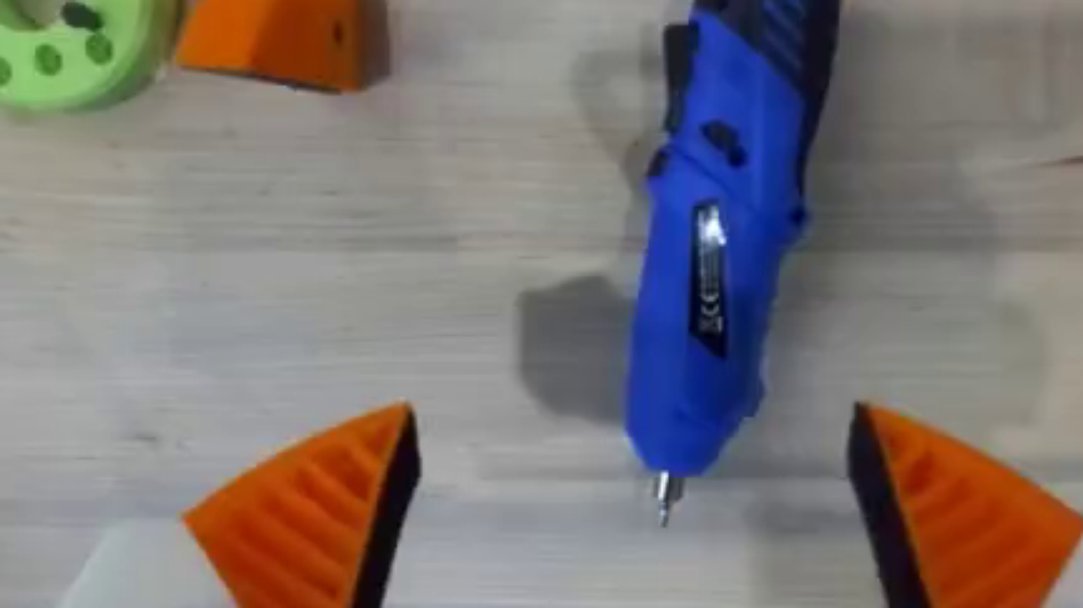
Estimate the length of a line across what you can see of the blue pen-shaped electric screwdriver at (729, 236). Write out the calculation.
Actual size: about 4.7 cm
Edge pixels: (653, 228), (792, 244)
Apparent size = sqrt((792 - 653)^2 + (244 - 228)^2) = 140 px
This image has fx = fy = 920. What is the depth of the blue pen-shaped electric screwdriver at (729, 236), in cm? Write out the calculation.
Distance from the camera = focal length * actual size / apparent size = 920 * 4.7 / 140 = 30.9 cm
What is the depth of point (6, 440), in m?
0.373
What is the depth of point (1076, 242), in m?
0.332
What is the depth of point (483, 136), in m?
0.332
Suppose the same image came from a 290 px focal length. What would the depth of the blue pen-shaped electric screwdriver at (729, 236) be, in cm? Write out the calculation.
Distance from the camera = focal length * actual size / apparent size = 290 * 4.7 / 140 = 9.7 cm
